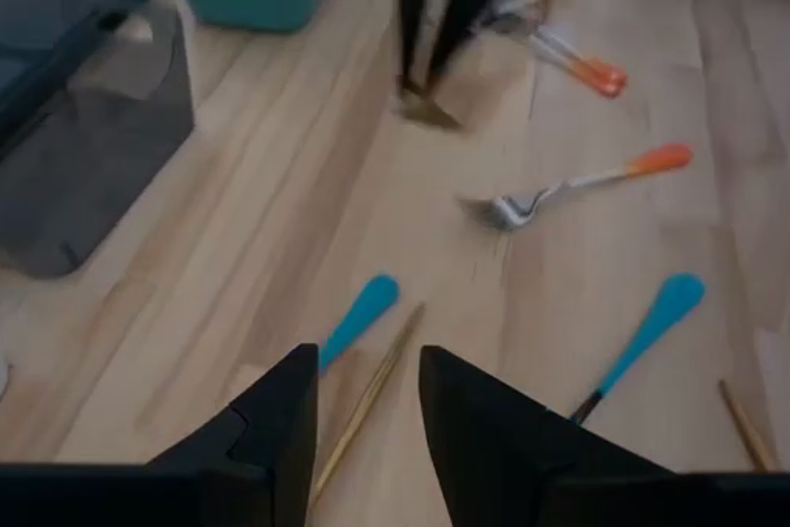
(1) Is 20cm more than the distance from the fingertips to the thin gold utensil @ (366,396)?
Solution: yes
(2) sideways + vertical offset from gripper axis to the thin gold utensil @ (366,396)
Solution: right by 0.9cm, down by 9.1cm
